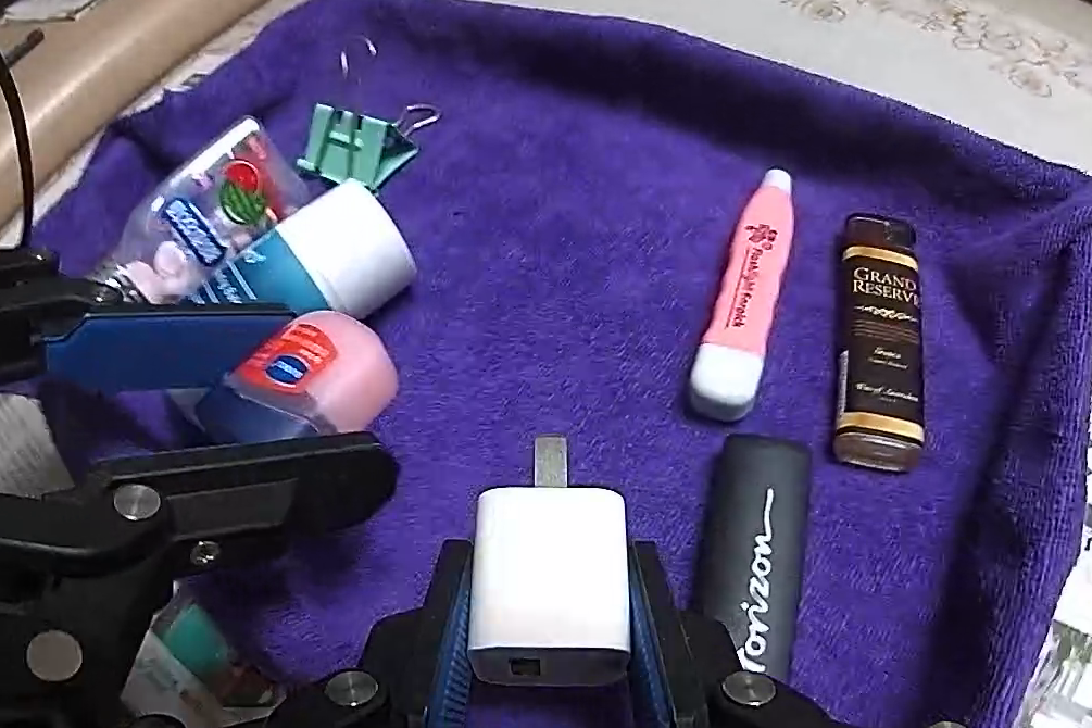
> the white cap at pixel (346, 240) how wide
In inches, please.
1.0 inches
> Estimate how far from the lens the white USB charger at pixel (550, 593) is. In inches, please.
3.9 inches
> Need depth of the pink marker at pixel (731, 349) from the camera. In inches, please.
6.0 inches
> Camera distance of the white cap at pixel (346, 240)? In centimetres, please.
16.2 centimetres
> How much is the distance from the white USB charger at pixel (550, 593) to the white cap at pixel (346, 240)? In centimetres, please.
10.7 centimetres
